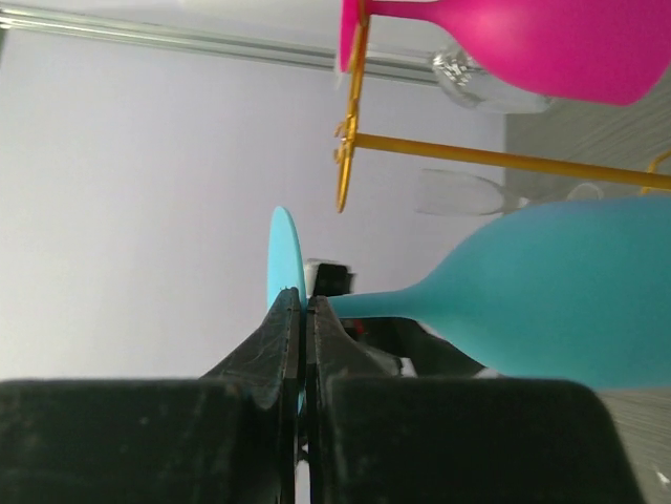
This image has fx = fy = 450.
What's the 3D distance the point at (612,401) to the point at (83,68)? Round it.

Approximately 38 inches.

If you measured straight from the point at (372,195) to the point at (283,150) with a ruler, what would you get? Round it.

Approximately 7 inches.

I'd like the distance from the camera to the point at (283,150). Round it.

Approximately 33 inches.

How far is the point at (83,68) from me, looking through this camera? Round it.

Approximately 32 inches.

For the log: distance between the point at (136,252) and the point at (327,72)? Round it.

Approximately 19 inches.

